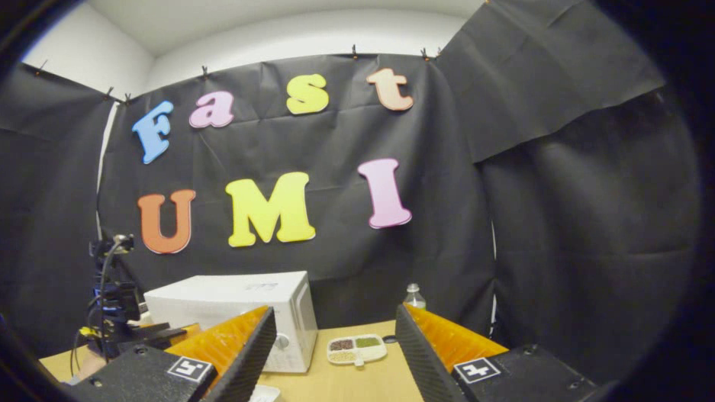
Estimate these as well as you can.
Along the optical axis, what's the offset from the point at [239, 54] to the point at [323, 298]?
-174 mm
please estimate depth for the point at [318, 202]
905 mm
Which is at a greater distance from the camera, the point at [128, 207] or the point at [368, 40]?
the point at [368, 40]
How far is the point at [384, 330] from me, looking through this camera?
713 mm
